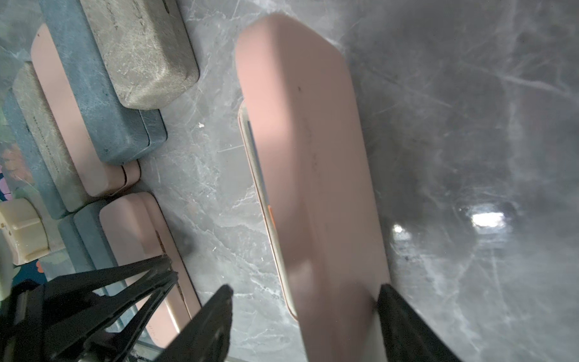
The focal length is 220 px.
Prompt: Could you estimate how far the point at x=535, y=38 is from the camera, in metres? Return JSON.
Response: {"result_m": 0.087}

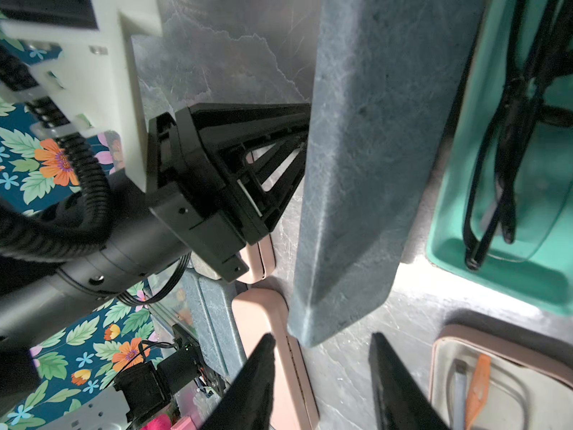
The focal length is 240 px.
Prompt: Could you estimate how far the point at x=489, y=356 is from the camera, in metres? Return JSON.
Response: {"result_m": 0.127}

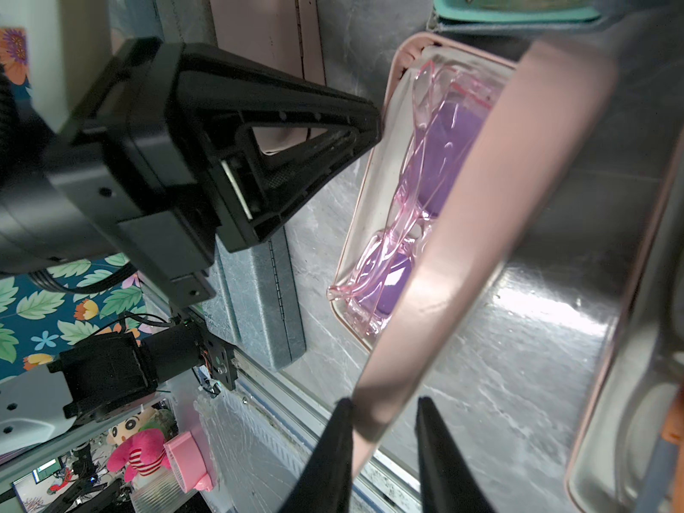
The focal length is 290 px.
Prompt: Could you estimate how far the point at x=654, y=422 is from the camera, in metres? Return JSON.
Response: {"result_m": 0.101}

